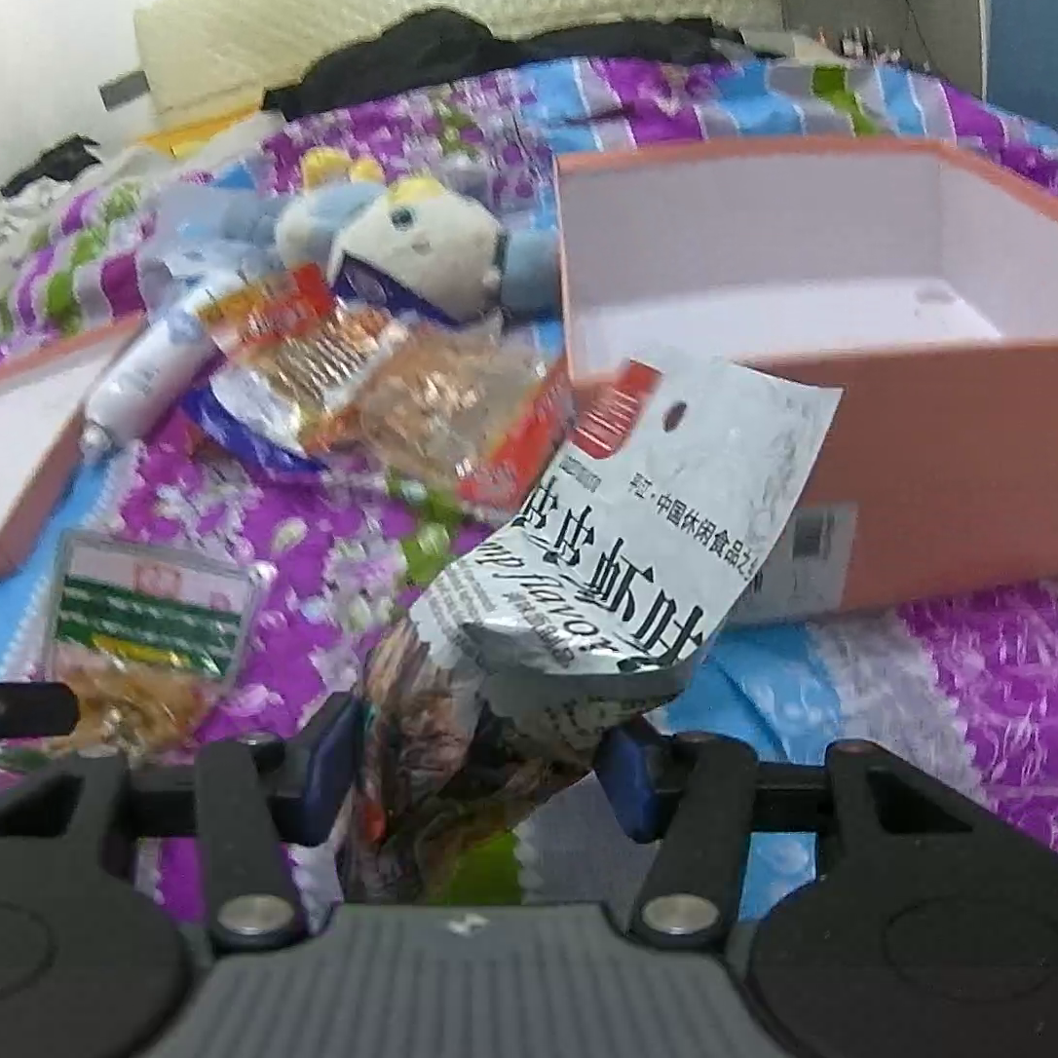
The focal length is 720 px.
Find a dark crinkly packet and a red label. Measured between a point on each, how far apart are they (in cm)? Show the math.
Dark crinkly packet: pixel (581, 619), depth ≈ 11.9 cm
Red label: pixel (602, 430), depth ≈ 14.6 cm
Gap in the image plane ≈ 3.7 cm
Depth gap = 14.6 − 11.9 = 2.7 cm
Straight-line distance = √(gap in the image plane² + depth gap²) = √(3.7² + 2.7²) = 4.6 cm
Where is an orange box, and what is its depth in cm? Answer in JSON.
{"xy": [1040, 386], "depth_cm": 18.1}
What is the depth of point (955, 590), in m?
0.244
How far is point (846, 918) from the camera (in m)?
0.051
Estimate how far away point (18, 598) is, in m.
0.385
